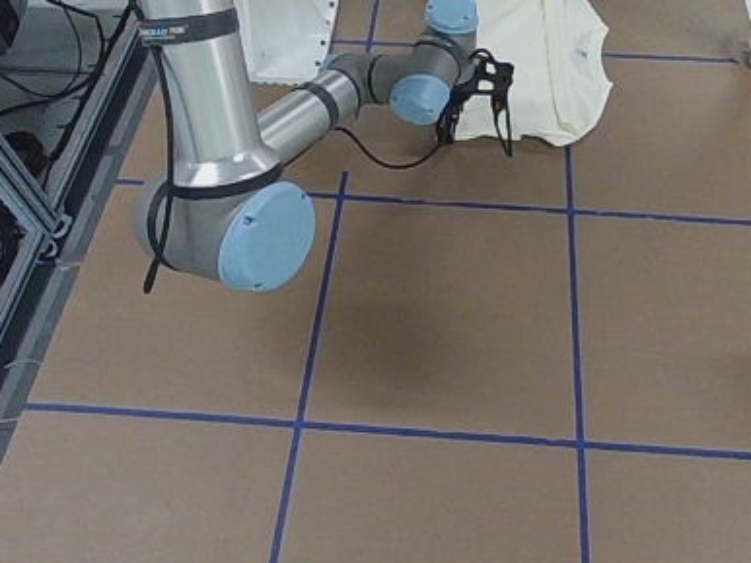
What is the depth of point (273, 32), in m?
1.41
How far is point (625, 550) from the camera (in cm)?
92.8
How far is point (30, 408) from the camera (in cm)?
103.0
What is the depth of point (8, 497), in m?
0.96
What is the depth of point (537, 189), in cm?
126.3
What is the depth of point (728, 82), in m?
1.41
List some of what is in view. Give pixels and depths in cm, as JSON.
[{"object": "aluminium frame rack", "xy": [0, 65], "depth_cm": 245.2}]
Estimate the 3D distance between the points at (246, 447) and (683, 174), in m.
0.86
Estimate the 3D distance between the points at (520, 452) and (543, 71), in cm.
75.5
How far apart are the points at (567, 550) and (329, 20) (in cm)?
108.6
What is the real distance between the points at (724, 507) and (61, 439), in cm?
91.3
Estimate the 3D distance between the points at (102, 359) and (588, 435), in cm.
72.0
